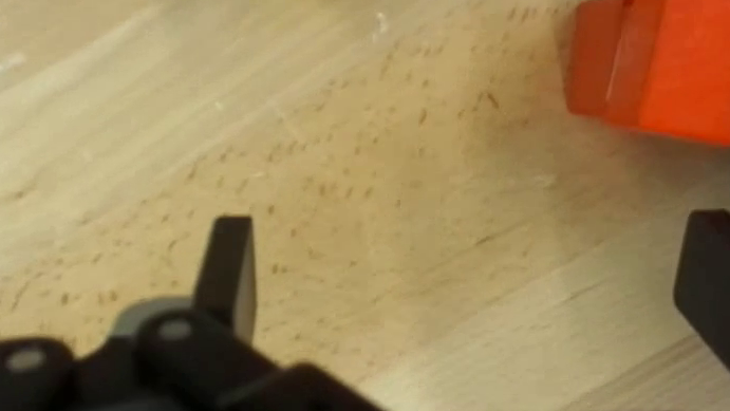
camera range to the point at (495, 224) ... 24 cm.
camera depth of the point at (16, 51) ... 21 cm.
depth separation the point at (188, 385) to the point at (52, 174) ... 12 cm.
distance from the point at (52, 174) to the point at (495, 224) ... 13 cm.
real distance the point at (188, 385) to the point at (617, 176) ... 18 cm.
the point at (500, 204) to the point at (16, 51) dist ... 15 cm.
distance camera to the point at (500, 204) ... 24 cm.
